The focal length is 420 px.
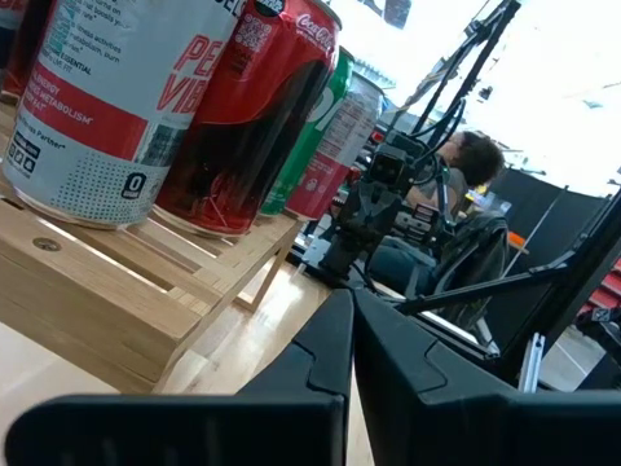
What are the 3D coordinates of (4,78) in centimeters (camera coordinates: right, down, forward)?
(-13.5, -6.8, 18.6)

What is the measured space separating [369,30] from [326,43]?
18.069 ft

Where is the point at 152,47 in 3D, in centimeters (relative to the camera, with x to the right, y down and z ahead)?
(-5.3, -6.2, 14.0)

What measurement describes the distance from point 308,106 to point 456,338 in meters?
0.72

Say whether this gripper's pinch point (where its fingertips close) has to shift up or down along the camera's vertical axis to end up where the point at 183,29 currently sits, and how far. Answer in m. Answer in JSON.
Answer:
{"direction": "up", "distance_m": 0.089}

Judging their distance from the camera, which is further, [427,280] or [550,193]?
[550,193]

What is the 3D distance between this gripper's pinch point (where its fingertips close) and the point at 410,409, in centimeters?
4.9

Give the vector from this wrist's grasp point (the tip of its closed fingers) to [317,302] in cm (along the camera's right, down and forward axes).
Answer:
(0.0, 9.1, 56.2)

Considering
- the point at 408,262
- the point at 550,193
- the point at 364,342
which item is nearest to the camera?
the point at 364,342

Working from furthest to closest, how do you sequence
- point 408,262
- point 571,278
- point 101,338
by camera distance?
point 408,262 → point 571,278 → point 101,338

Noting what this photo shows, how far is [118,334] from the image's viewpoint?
0.14 metres

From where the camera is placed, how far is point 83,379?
30.8 centimetres

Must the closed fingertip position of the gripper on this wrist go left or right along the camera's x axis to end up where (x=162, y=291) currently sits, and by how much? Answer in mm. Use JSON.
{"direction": "left", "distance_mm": 65}

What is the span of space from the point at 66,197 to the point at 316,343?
124 mm

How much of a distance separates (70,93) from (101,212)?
0.04 metres

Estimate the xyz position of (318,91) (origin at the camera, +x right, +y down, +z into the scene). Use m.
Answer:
(0.004, -0.069, 0.205)

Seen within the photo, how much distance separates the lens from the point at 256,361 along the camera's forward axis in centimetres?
44.3

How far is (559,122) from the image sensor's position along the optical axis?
4.62 metres

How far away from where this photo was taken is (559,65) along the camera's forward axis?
4.43 metres

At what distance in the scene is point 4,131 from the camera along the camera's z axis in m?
0.20

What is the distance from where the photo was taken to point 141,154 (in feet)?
0.52

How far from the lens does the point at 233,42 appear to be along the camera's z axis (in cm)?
17.6

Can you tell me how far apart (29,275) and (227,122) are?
9.5 centimetres

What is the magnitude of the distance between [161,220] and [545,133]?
540.0 cm

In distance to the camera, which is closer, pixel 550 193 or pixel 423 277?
pixel 423 277

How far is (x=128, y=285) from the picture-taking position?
0.15m

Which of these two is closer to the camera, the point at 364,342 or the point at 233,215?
the point at 364,342
